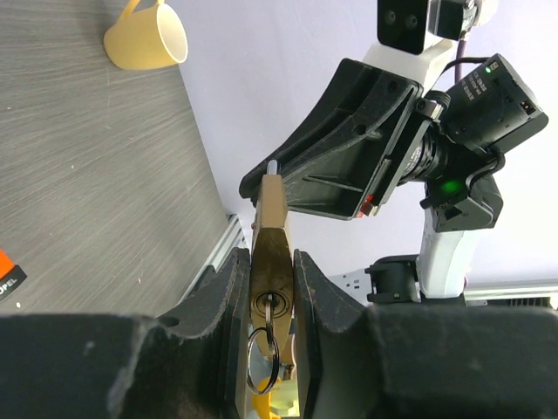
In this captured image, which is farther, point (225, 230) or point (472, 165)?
point (225, 230)

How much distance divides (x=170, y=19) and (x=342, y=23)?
0.340 metres

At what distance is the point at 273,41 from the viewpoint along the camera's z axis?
71.3 centimetres

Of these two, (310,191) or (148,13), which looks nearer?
(310,191)

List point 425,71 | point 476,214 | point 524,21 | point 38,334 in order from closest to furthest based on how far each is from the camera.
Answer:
point 38,334 < point 425,71 < point 476,214 < point 524,21

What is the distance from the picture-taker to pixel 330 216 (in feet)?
0.795

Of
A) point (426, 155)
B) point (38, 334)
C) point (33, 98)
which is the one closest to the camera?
point (38, 334)

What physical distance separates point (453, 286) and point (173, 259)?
46.0 cm

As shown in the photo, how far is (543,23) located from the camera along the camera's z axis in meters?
0.610

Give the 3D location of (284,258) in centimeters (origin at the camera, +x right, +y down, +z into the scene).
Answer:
(0.2, 1.8, 12.9)

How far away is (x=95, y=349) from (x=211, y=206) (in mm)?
777

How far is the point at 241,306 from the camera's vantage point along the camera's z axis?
0.104m

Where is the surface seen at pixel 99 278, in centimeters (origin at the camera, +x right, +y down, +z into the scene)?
(-23.9, 9.0, 45.1)

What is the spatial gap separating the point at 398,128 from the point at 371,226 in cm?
67.2

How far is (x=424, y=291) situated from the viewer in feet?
1.651

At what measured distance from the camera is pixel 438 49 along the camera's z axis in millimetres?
228

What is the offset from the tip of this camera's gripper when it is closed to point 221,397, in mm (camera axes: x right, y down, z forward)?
(-10, 22, -75)

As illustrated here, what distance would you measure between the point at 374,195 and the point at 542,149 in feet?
2.226

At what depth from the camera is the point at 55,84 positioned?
0.419 m

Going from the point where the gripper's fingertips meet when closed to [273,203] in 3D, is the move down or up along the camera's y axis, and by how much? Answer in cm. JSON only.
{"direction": "up", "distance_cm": 2.1}

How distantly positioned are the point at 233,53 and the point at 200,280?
0.488 m

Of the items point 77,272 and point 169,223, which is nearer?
point 77,272

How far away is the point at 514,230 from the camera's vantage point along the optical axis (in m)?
0.798

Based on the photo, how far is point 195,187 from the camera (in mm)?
733

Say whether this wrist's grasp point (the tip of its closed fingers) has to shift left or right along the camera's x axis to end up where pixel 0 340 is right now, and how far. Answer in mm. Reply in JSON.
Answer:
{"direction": "left", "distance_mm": 24}

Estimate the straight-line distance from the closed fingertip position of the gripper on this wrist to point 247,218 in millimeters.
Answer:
795

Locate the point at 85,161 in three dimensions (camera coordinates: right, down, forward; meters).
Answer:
(-0.259, -0.067, 0.451)
